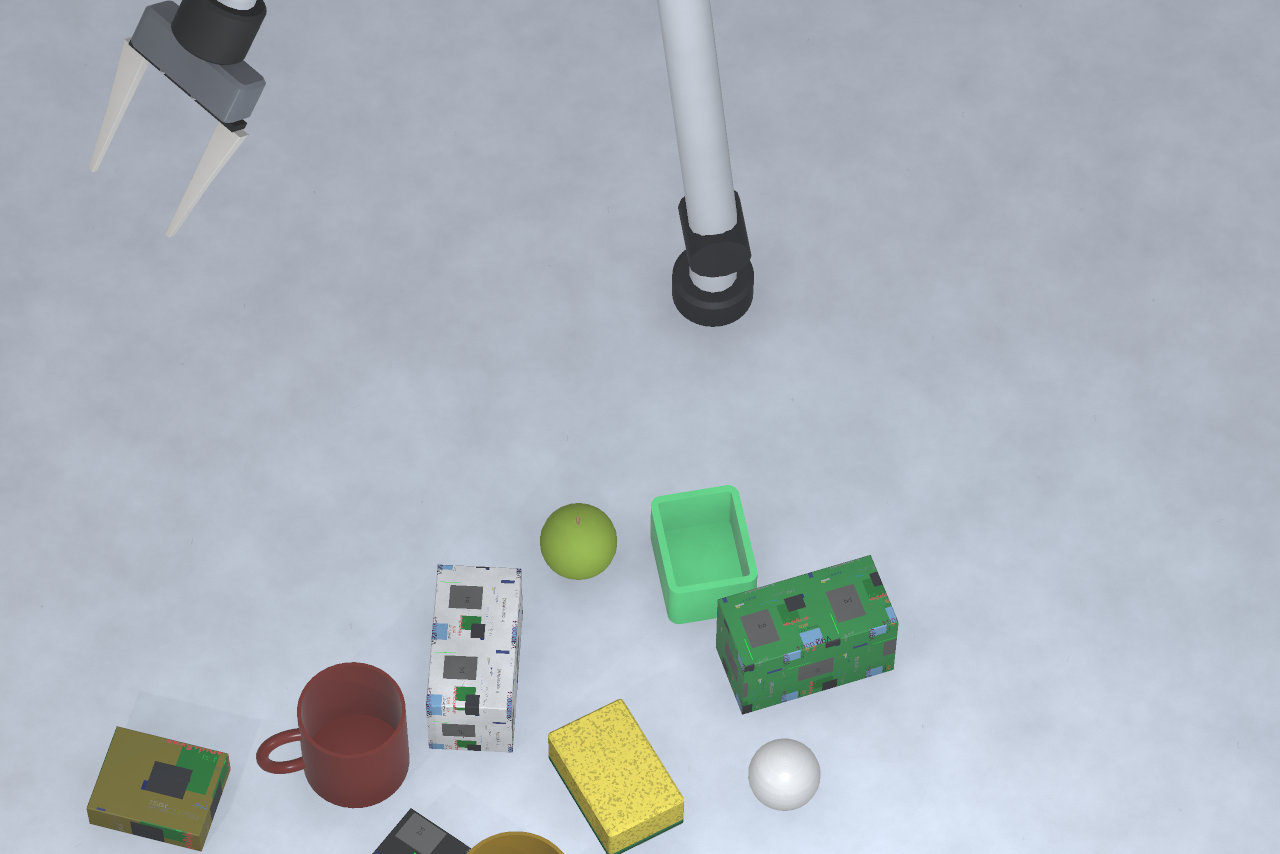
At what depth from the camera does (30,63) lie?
13.561 feet

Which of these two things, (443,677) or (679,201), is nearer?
(443,677)

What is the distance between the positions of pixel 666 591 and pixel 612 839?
0.226 metres

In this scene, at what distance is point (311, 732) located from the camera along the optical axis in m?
3.781

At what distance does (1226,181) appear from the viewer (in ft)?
13.371

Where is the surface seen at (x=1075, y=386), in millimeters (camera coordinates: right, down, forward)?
(361, -34, 3969)

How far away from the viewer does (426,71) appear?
13.553ft

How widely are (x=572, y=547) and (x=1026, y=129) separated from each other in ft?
1.932

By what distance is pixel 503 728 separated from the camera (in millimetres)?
3755

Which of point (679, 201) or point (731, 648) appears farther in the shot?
point (679, 201)

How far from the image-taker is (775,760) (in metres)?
3.725

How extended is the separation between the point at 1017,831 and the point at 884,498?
0.317 meters

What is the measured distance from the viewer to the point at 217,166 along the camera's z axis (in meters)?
3.702

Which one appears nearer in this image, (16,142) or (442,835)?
(442,835)

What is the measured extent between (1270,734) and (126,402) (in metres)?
0.973

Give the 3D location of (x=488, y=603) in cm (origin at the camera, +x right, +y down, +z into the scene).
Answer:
(-11.9, 13.9, 377.5)

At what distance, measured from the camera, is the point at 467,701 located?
12.238ft
